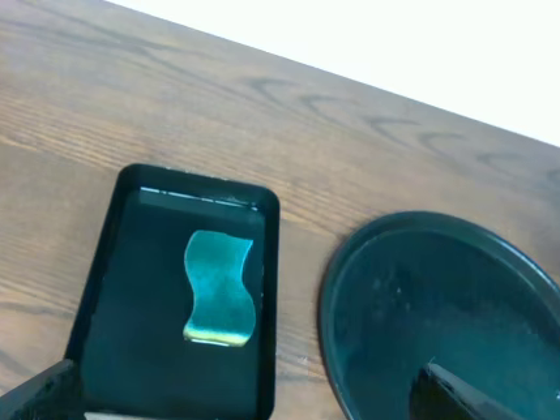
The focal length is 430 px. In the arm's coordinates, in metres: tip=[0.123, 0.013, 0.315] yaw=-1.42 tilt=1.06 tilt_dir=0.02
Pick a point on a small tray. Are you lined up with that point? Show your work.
Small tray: pixel (159, 376)
Where the gripper would land if it went straight down: below the image
Error right in the image ≈ -0.010 m
Error up in the image ≈ 0.086 m
Image right, in the arm's axes = (cos(yaw), sin(yaw)) = (cos(-1.42), sin(-1.42)) = (0.150, -0.989)
Image up, in the arm's axes = (-sin(yaw), cos(yaw)) = (0.989, 0.150)
Move = error right × image right + error up × image up = -0.010 × (0.150, -0.989) + 0.086 × (0.989, 0.150) = (0.084, 0.023) m
New position = tip + move = (0.123, 0.013) + (0.084, 0.023) = (0.207, 0.036) m
Length of the move = √(0.084² + 0.023²) = 0.087 m
Lined up (within 0.02 m)? 0.087 ≥ 0.02, so no
